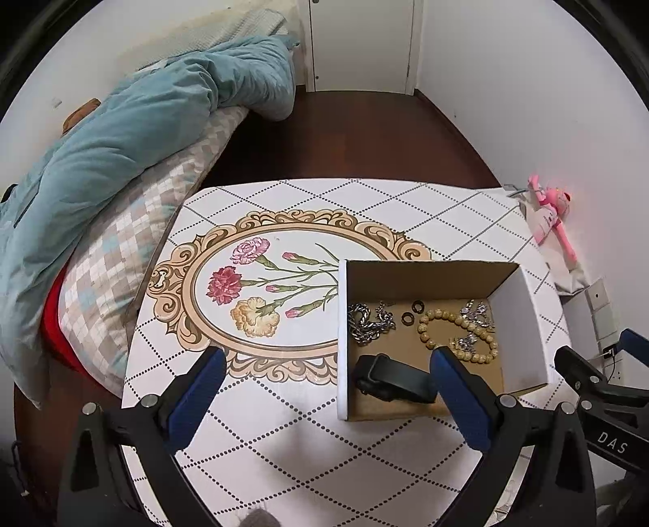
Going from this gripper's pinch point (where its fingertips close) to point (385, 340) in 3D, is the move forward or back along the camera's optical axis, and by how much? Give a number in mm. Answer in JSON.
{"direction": "forward", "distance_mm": 95}

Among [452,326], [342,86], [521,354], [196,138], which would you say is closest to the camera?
[521,354]

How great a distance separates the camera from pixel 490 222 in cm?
30.3

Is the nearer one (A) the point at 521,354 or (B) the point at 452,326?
(A) the point at 521,354

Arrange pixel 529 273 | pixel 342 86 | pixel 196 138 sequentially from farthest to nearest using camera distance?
pixel 342 86 > pixel 196 138 > pixel 529 273

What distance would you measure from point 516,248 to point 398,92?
2103 millimetres

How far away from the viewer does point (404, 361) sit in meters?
0.214

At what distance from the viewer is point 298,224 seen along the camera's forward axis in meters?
0.302

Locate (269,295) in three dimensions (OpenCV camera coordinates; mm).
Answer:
(-60, 21, 254)

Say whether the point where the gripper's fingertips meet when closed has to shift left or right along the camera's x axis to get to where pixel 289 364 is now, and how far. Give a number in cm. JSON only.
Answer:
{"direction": "left", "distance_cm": 3.5}

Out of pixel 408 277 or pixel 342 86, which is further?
pixel 342 86

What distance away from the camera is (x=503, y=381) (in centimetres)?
19.2

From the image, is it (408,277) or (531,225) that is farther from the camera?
(531,225)

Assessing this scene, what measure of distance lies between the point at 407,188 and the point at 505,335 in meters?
0.240

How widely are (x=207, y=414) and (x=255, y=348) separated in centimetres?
8.4

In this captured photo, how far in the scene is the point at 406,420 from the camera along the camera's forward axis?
18.7 cm

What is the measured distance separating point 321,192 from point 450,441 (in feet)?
1.100

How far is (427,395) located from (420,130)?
5.237 feet

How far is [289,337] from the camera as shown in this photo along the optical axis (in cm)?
23.2

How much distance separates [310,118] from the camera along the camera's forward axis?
4.455 ft

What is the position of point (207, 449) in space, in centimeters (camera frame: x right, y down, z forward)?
(-11.2, 16.3, 17.2)

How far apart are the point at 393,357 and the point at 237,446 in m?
0.168

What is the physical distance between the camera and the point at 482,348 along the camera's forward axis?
21.3 cm

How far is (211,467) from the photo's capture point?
162mm

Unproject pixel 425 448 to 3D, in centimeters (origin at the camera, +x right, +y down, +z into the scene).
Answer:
(8.8, 15.5, 17.1)

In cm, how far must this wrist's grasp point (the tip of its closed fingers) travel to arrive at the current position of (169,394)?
8.4

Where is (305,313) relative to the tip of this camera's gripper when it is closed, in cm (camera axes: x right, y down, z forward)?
(-2.1, 0.3, 11.3)
